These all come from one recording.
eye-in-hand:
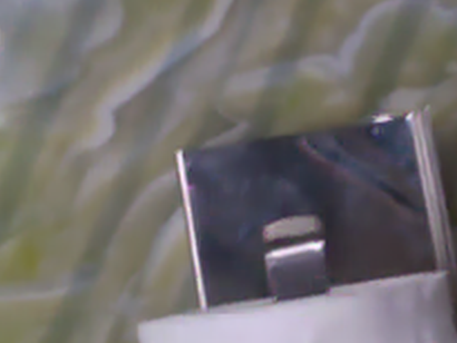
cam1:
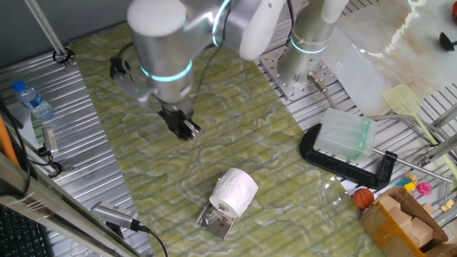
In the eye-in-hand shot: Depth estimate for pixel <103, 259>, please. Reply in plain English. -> The z-distance from the camera to pixel <103, 259> is 40.6 cm.
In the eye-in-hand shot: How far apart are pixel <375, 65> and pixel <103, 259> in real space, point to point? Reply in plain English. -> The real-world distance between pixel <375, 65> and pixel <103, 259> is approximately 13.2 cm.
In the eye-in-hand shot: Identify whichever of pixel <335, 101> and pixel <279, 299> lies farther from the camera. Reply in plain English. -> Between pixel <335, 101> and pixel <279, 299>, the one lying at greater depth is pixel <335, 101>.
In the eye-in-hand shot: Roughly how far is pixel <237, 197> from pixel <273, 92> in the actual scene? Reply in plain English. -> Taking depth into account, pixel <237, 197> and pixel <273, 92> are 4.6 cm apart.
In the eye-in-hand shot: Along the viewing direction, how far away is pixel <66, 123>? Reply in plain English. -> In camera coordinates, pixel <66, 123> has a depth of 41.5 cm.
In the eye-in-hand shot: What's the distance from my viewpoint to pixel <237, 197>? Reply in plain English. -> Pixel <237, 197> lies at roughly 39.3 cm from the camera.
